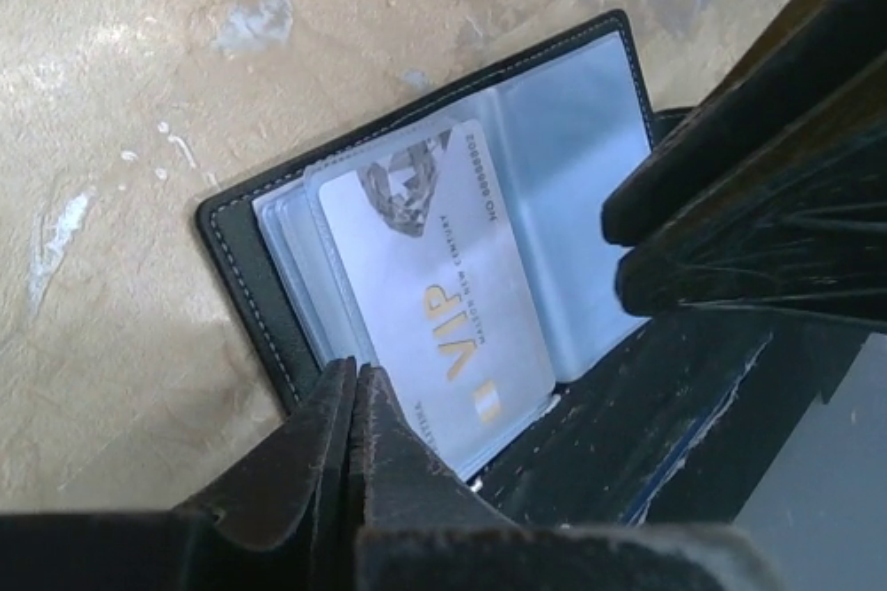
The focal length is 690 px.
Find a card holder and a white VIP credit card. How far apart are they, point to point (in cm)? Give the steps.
Card holder: at (563, 112), depth ≈ 20.9 cm
White VIP credit card: at (421, 231), depth ≈ 17.9 cm
Gap across the image ≈ 5.8 cm
Depth gap = 20.9 - 17.9 = 3.0 cm
Straight-line distance = √(gap across the image² + depth gap²) = √(5.8² + 3.0²) = 6.5 cm
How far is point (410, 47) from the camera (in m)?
0.189
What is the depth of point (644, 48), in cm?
25.0
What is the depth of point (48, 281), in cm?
13.9
